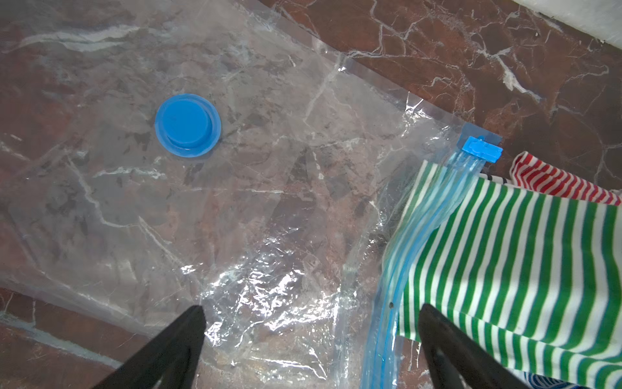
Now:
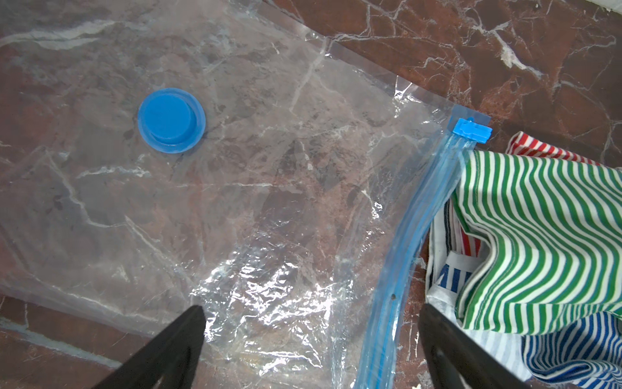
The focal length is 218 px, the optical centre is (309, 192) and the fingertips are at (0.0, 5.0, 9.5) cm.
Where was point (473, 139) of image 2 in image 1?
[482, 158]
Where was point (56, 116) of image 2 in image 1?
[76, 115]
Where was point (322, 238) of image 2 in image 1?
[331, 247]
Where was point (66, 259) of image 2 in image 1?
[77, 257]
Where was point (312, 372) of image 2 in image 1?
[316, 383]
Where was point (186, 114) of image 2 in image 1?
[203, 120]
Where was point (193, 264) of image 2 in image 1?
[203, 267]
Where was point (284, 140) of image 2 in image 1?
[297, 149]
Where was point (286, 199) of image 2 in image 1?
[297, 207]
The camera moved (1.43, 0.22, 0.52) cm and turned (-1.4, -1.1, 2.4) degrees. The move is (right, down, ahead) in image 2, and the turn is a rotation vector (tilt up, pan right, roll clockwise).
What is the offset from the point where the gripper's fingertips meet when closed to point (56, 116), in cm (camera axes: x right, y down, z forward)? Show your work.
Same point in image 1: (76, 115)
Lens distortion: small
Corrected for the turn = (76, 115) rotated by (1.4, 1.1, -2.4) degrees = (80, 120)
Disparity in x = 80 - 56 = 24 px
Pixels from centre = 80 - 309 = -229 px
Depth = (focal length × move right - pixels from centre × move ahead) / disparity = (218 × 1.43 - (-229) × 0.52) / 24 = (311.74 - (-119.08)) / 24 = 430.82 / 24 = 18.0 cm
Right of the camera ≈ -21.0 cm
Down from the camera ≈ -5.9 cm
From the fingertips = (right, down, depth) - fingertips = (-21.0, -5.9, 18.0) - (0.0, 5.0, 9.5) = (-21.0, -10.9, 8.5) cm
Is that point where the fingertips would close? no
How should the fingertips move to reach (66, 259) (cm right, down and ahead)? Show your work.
Same point in image 1: (77, 257)
Lens distortion: small
Corrected for the turn = (77, 257) rotated by (1.4, 1.1, -2.4) degrees = (90, 259)
Disparity in x = 90 - 66 = 24 px
Pixels from centre = 90 - 309 = -219 px
Depth = (focal length × move right - pixels from centre × move ahead) / disparity = (218 × 1.43 - (-219) × 0.52) / 24 = (311.74 - (-113.88)) / 24 = 425.62 / 24 = 17.7 cm
Right of the camera ≈ -19.9 cm
Down from the camera ≈ 5.2 cm
From the fingertips = (right, down, depth) - fingertips = (-19.9, 5.2, 17.7) - (0.0, 5.0, 9.5) = (-19.9, 0.2, 8.2) cm
Is that point where the fingertips would close? no
